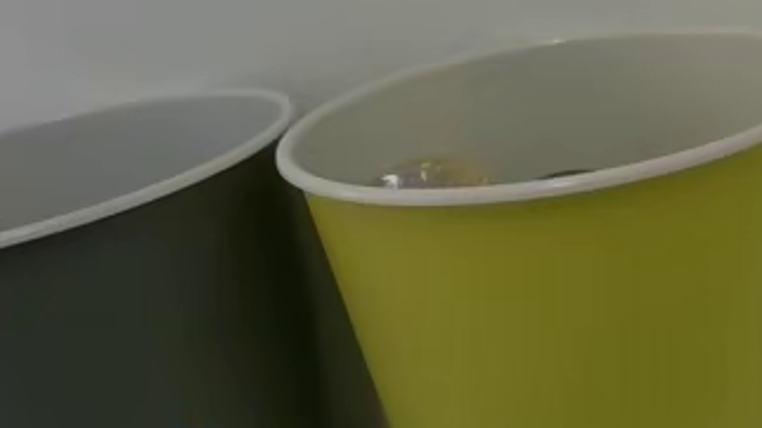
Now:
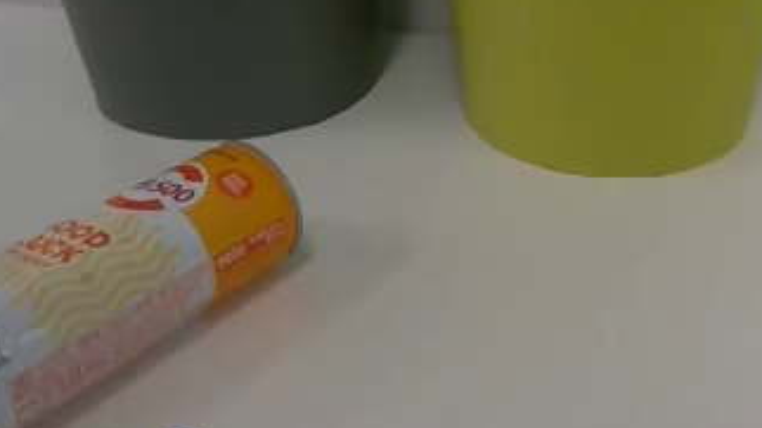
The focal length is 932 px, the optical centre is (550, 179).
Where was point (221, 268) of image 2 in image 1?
out of view
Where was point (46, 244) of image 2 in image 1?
out of view
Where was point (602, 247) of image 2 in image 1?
out of view
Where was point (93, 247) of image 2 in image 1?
out of view
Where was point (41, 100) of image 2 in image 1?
out of view
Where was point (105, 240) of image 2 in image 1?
out of view
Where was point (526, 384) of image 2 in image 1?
out of view
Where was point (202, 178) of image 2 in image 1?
out of view
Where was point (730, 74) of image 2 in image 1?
out of view
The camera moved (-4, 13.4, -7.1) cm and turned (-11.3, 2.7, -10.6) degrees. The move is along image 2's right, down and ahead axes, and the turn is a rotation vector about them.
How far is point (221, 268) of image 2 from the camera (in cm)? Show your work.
Match in image 1: out of view, so can't triangulate
Depth by eye: about 33.5 cm
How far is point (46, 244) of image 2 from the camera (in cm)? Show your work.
Match in image 1: out of view, so can't triangulate
Depth by eye: about 30.4 cm
